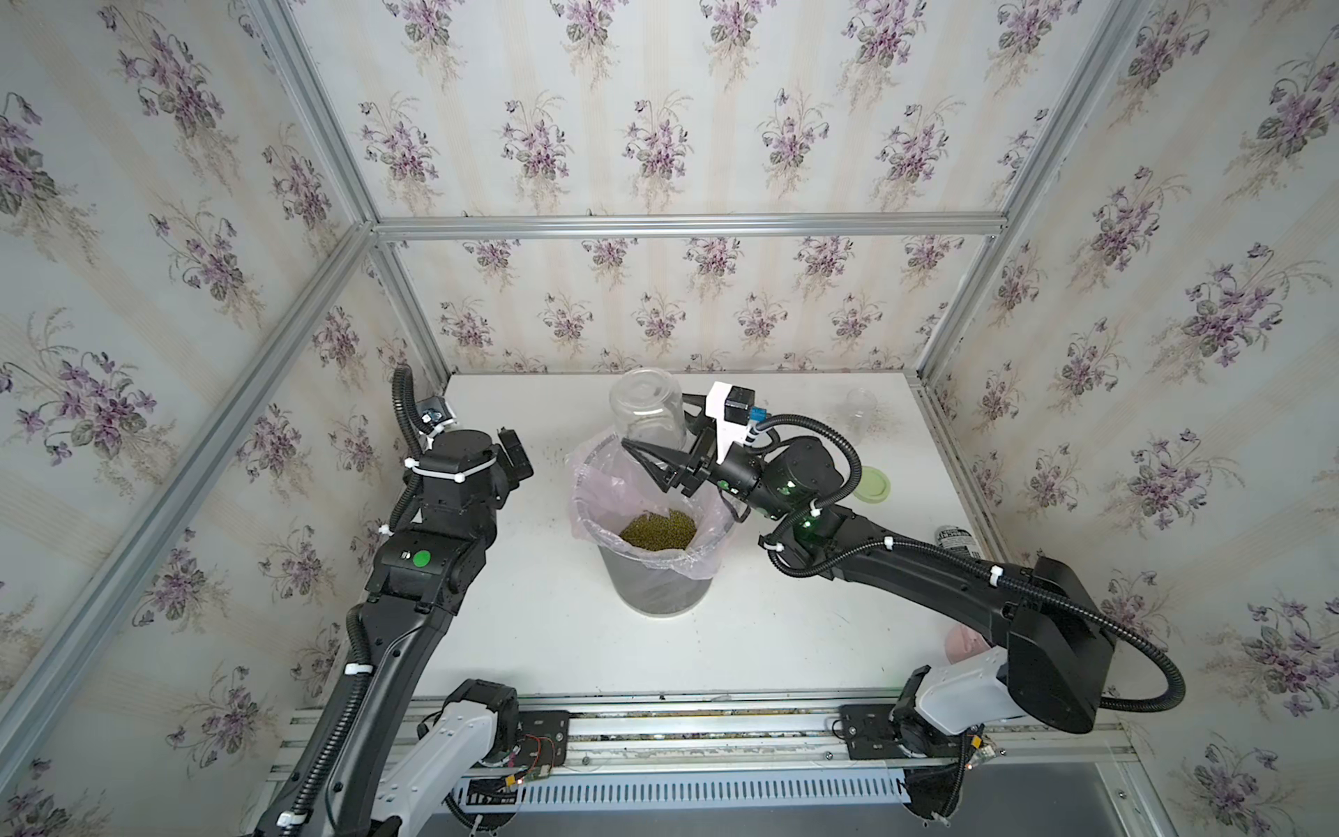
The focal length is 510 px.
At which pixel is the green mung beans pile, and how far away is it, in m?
(671, 529), 0.925 m
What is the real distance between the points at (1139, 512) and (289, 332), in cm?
126.2
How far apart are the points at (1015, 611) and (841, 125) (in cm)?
79.9
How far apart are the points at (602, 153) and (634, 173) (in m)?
0.064
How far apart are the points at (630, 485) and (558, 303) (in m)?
0.496
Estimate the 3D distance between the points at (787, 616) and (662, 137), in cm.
85.3
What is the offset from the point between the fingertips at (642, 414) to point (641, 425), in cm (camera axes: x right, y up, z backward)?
-0.4, -1.4, -4.0
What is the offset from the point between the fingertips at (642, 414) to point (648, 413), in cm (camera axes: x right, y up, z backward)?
1.0, 0.1, 6.0
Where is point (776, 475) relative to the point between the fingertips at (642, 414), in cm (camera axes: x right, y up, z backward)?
14.7, -6.6, 6.6
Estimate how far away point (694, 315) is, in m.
1.161
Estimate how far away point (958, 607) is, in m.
0.479
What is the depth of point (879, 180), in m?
0.944
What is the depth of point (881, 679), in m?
0.809
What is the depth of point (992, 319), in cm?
105.4
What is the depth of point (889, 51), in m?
0.794
